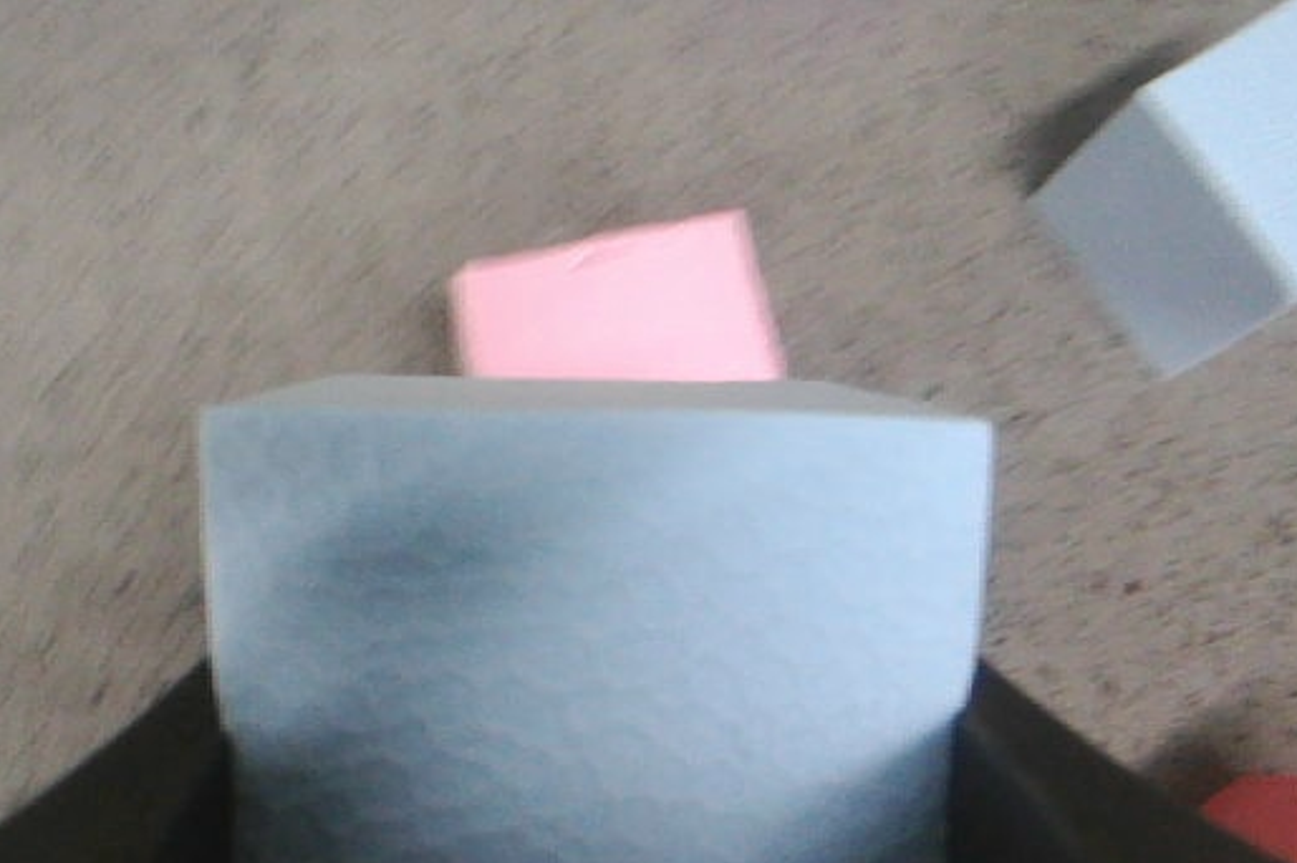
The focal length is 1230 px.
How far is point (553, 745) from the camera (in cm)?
9.3
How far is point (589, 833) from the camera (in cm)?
9.4
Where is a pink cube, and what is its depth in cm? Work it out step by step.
Pixel: (652, 304)
Edge pixels: (452, 296), (765, 296)
Span in the image = 765 − 452 = 313 px
Actual span ≈ 6.6 cm
Depth = focal length × actual span / span in the image = 1230 × 6.6 / 313 = 25.9 cm
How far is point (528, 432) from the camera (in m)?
0.090
